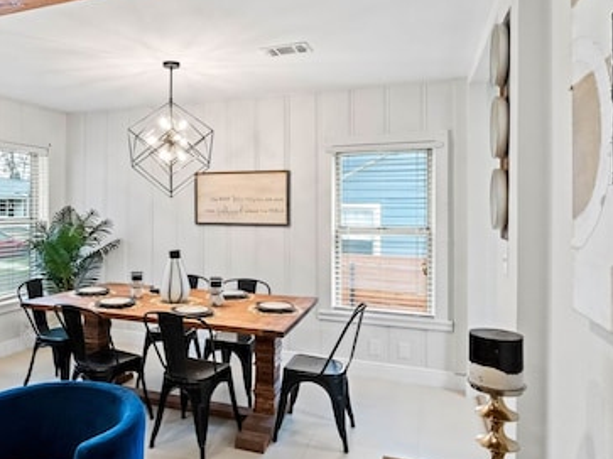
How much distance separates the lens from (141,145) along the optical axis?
16.7 feet

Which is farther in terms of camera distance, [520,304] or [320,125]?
[320,125]

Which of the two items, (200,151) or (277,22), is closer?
(277,22)

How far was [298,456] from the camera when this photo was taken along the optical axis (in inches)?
117

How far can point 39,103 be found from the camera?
4748 mm

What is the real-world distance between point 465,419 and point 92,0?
12.1 feet

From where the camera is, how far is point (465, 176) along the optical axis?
4458mm

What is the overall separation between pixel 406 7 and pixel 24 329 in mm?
4631

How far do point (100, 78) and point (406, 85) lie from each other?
266cm

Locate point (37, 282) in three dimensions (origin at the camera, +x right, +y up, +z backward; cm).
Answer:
(-240, -48, -397)

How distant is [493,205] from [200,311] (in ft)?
6.01

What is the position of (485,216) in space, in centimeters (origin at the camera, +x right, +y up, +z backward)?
(133, 10, -408)

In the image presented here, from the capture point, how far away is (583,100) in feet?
4.29

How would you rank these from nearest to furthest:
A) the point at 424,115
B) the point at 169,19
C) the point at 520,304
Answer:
the point at 520,304
the point at 169,19
the point at 424,115

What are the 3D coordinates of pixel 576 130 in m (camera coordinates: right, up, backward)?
(0.65, 0.25, -1.37)

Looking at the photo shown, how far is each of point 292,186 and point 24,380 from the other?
3.01m

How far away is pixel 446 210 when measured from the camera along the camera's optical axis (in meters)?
4.49

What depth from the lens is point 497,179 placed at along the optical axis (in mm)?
2399

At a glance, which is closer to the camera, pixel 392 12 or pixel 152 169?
pixel 392 12

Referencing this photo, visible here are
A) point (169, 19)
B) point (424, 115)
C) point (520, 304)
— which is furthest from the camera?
point (424, 115)

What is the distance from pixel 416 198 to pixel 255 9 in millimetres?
2448

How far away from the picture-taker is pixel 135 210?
204 inches

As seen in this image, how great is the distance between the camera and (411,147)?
4.53m
